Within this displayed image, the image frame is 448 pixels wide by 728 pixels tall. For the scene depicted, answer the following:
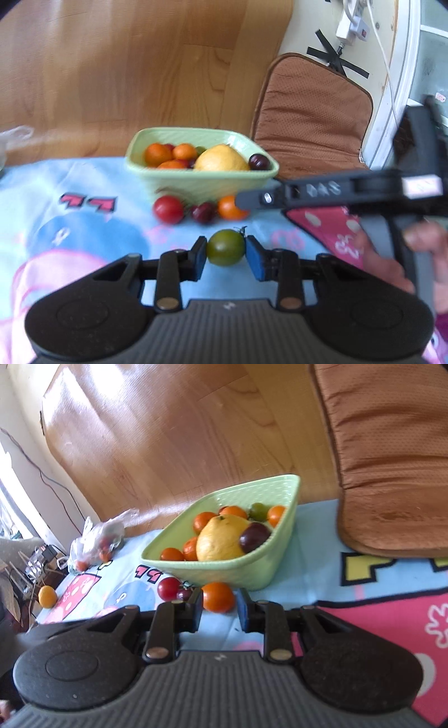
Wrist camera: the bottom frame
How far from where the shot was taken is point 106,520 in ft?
2.139

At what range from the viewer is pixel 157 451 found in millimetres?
353

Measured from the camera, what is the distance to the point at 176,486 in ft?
1.347

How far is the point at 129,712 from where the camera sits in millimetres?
32

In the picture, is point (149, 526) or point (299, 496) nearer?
point (299, 496)

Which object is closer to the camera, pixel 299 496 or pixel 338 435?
pixel 338 435

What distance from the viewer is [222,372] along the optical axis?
20.7cm

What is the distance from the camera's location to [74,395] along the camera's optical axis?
30.4 cm

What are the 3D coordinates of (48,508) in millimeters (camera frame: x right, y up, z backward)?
(-667, 142, -600)

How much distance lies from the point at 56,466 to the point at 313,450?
80.0cm

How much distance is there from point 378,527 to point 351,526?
31mm

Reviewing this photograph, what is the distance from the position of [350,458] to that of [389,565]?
0.525ft

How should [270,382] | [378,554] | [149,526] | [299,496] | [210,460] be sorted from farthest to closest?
[149,526], [210,460], [299,496], [270,382], [378,554]

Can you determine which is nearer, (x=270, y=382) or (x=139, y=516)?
(x=270, y=382)

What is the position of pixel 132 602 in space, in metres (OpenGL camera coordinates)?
(-0.118, -0.079, -0.258)

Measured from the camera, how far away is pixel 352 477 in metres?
0.225

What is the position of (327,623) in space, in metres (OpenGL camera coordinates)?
(0.044, -0.033, -0.074)

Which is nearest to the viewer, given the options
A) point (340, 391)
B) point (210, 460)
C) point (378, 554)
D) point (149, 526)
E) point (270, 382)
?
point (378, 554)

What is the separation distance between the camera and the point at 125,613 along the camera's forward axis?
0.080 metres

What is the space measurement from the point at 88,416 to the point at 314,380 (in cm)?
46.5

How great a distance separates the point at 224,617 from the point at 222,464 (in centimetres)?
25.4

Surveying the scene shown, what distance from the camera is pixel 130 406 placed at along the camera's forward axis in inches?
11.51

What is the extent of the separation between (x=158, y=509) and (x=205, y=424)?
0.249 m
